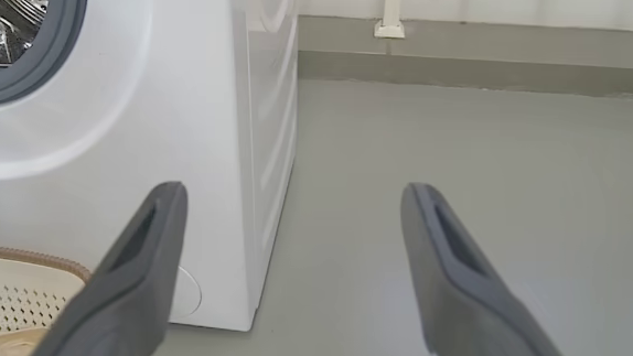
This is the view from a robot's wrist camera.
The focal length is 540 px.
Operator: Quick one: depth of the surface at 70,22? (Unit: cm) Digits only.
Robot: 44.4
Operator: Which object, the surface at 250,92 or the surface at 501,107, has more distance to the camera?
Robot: surface at 501,107
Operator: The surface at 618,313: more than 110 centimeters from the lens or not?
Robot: No.
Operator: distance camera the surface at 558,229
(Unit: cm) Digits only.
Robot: 83.7
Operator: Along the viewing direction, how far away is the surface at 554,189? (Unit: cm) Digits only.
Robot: 92.3
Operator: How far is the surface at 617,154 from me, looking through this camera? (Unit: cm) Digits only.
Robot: 101.4
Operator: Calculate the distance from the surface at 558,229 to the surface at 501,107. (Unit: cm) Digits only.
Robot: 38.6
